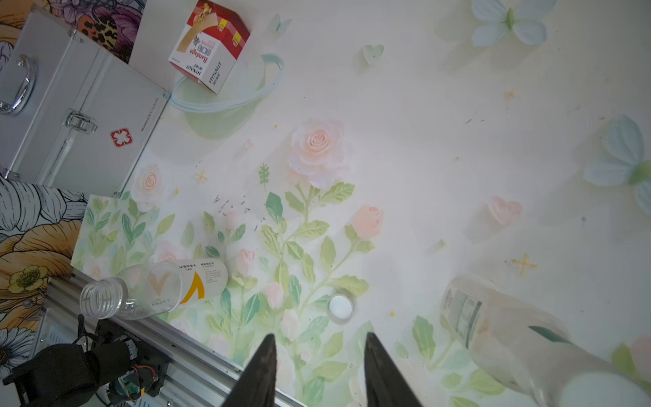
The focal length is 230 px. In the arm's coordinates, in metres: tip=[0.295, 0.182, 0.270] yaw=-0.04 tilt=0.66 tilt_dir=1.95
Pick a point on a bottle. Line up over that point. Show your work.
Bottle: at (148, 290)
Going straight down, the gripper lands at: (373, 273)
Gap right in the image ≈ -0.260 m
Gap up in the image ≈ -0.014 m
Image right, in the arm's axes = (cos(yaw), sin(yaw)) = (cos(-0.04), sin(-0.04)) = (0.999, -0.040)
Image up, in the arm's axes = (-sin(yaw), cos(yaw)) = (0.040, 0.999)
Move = gap right × image right + gap up × image up = -0.260 × (0.999, -0.040) + (-0.014) × (0.040, 0.999) = (-0.260, -0.004) m
Goal = tip + move = (0.295, 0.182) + (-0.260, -0.004) = (0.035, 0.178) m
Distance to move = √((-0.260)² + (-0.004)²) = 0.260 m
Already lined up (within 0.02 m)? 0.260 ≥ 0.02, so no
